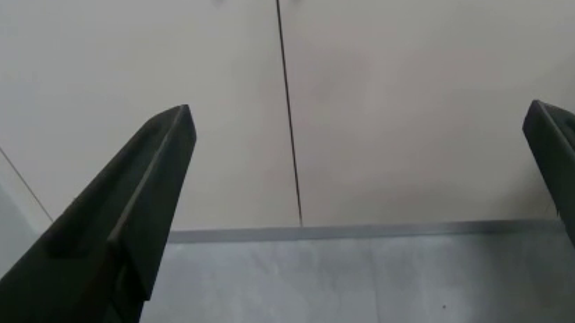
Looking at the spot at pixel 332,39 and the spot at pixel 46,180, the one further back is the spot at pixel 46,180.
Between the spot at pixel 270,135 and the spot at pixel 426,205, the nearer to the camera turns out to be the spot at pixel 270,135.
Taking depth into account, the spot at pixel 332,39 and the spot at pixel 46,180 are 474mm apart.
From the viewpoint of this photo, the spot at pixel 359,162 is 660mm away.
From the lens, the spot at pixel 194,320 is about 796mm away.
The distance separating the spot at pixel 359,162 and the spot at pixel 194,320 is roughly 399mm.
